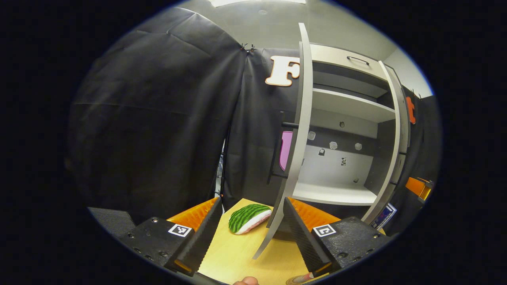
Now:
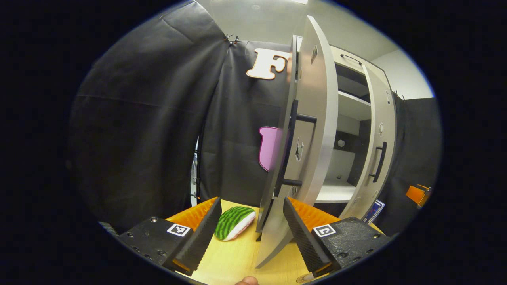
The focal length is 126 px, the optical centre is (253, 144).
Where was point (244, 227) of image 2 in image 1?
[257, 223]
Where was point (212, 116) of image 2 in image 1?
[236, 122]
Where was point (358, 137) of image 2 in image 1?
[376, 140]
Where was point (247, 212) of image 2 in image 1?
[263, 209]
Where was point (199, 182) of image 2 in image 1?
[224, 181]
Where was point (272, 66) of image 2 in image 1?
[289, 73]
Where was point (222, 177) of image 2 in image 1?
[245, 177]
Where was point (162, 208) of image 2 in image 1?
[186, 202]
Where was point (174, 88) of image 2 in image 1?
[200, 99]
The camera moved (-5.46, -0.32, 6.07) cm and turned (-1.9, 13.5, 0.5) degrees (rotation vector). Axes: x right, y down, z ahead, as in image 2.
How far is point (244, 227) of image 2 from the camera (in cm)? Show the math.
Same point in image 1: (257, 223)
Lens distortion: too large to triangulate
Depth ≈ 44.3 cm
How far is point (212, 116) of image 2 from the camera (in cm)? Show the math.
Same point in image 1: (236, 122)
Lens distortion: too large to triangulate
Depth ≈ 69.8 cm
